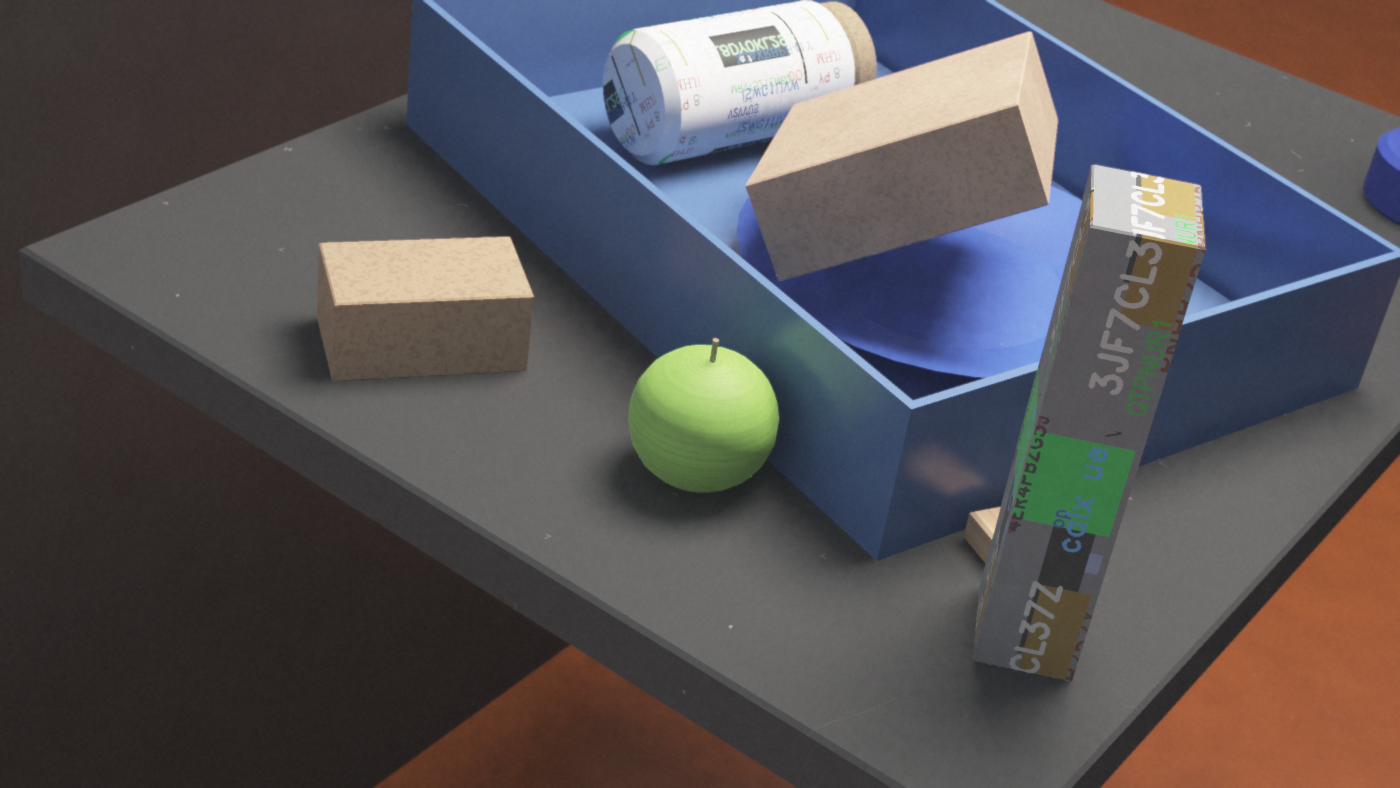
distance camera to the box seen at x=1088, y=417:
0.716 m
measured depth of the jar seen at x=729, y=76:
1.046 m
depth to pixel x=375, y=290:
0.871 m
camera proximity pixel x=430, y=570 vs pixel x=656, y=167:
pixel x=656, y=167
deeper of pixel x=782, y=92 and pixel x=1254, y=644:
pixel x=1254, y=644
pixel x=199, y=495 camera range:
1.352 m
